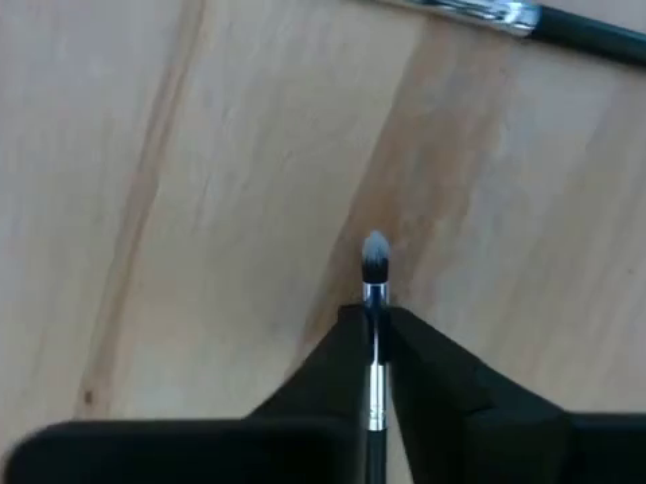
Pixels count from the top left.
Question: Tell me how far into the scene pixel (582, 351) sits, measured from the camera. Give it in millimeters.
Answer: The camera is 110 millimeters from pixel (582, 351).

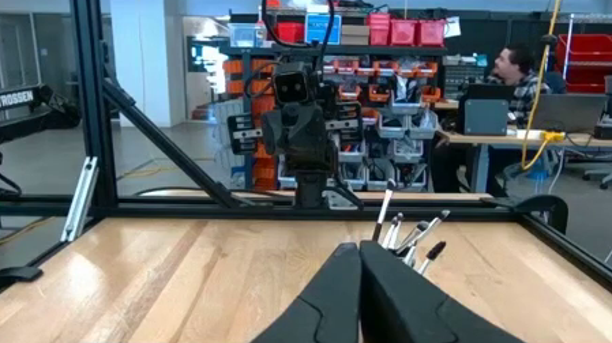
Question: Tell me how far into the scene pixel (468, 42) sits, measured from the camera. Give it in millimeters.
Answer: The camera is 4147 millimeters from pixel (468, 42).

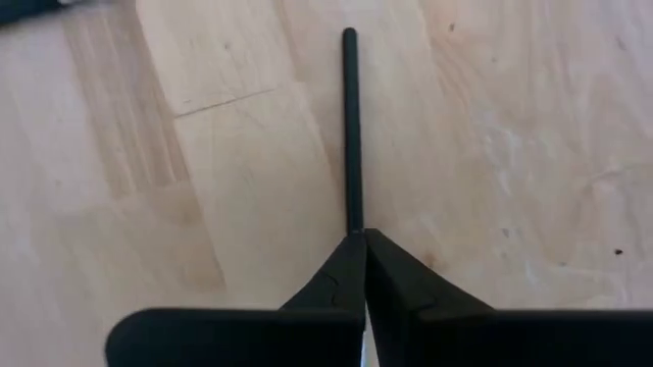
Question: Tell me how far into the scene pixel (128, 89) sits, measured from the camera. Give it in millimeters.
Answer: The camera is 106 millimeters from pixel (128, 89).

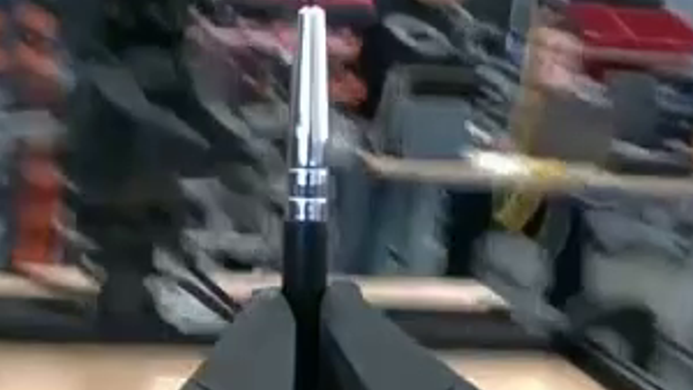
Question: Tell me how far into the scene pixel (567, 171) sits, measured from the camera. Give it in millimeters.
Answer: The camera is 2221 millimeters from pixel (567, 171).

